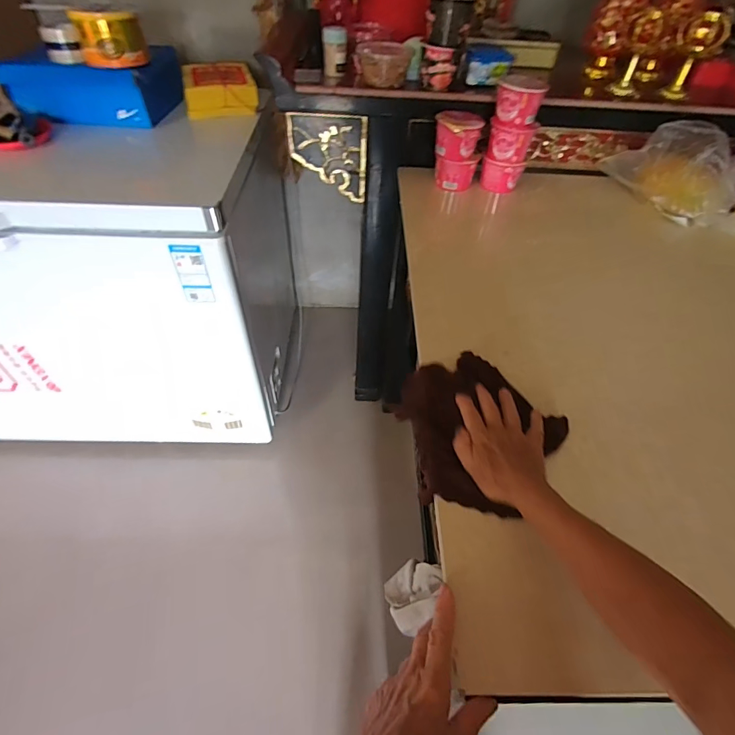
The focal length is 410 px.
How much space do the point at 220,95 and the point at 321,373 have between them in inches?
37.71

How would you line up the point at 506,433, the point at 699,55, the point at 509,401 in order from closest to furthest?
the point at 506,433, the point at 509,401, the point at 699,55

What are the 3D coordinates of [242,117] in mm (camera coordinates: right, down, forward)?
(-333, -667, 1108)

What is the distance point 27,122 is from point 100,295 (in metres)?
0.425

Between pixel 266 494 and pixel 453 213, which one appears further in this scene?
pixel 266 494

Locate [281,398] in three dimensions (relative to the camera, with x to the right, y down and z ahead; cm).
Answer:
(-32.8, 11.9, 157.8)

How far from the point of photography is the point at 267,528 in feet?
4.781

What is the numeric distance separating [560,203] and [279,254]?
104.0 cm

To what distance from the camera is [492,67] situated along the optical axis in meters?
0.847

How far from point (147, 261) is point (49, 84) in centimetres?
44.1

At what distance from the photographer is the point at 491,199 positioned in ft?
3.096

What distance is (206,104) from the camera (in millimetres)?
1082

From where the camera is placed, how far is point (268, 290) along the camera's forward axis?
1694mm

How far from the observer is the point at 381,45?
87.3 centimetres

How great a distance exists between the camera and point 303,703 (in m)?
1.241

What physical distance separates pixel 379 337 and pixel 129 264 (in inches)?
29.71

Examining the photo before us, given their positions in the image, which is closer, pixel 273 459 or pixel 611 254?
pixel 611 254

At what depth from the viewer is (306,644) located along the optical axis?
1313 mm

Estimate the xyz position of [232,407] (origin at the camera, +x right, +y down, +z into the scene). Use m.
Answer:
(-0.423, 0.126, 1.306)

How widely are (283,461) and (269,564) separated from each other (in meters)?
0.348

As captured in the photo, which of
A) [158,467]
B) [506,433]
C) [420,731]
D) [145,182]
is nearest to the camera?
[420,731]

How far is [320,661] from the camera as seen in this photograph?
129.2 centimetres
